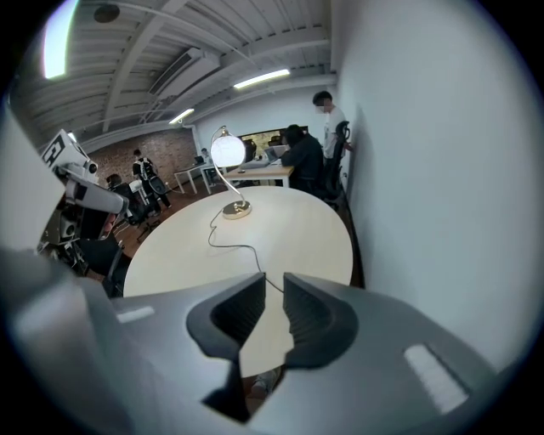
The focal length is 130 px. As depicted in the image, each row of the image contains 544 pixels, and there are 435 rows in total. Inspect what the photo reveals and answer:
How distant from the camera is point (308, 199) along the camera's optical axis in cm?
67.8

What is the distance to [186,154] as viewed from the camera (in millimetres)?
4719

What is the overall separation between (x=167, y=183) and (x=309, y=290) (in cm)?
613.1

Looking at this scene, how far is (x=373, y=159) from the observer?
0.836 m

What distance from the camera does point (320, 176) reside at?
136.2cm

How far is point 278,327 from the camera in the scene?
0.212 m

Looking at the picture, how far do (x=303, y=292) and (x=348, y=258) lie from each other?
1.091 ft

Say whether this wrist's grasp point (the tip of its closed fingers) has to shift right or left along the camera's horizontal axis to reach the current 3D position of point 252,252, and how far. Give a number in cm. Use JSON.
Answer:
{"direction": "left", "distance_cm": 6.4}

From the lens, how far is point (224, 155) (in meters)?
0.434

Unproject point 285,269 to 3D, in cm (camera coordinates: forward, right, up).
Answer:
(33.6, 3.2, -16.2)

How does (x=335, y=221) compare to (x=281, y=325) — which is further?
(x=335, y=221)

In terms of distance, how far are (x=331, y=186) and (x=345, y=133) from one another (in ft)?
1.947

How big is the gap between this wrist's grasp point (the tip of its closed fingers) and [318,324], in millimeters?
59

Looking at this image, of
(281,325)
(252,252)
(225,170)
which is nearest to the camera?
(281,325)

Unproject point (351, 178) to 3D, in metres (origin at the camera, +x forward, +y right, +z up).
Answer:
(1.657, 1.128, 0.477)

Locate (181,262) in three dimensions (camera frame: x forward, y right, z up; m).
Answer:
(0.387, -0.334, -0.183)

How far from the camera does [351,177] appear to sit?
1640 millimetres

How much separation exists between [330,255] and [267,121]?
14.913 ft

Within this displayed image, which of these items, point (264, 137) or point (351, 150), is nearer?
point (351, 150)

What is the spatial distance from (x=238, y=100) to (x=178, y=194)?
391.4 cm

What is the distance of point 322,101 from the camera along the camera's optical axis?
4.149 ft

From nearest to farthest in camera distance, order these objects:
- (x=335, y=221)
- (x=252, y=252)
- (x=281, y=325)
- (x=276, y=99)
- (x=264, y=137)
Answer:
1. (x=281, y=325)
2. (x=252, y=252)
3. (x=335, y=221)
4. (x=276, y=99)
5. (x=264, y=137)

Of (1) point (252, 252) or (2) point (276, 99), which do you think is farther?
(2) point (276, 99)

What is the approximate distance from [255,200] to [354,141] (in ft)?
5.148

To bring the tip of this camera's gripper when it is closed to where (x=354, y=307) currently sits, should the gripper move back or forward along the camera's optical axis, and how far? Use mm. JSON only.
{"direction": "back", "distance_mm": 57}

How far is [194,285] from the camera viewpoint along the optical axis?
308 mm

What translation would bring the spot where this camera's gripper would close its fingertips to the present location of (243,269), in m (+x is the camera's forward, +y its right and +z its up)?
(0.243, -0.081, -0.117)
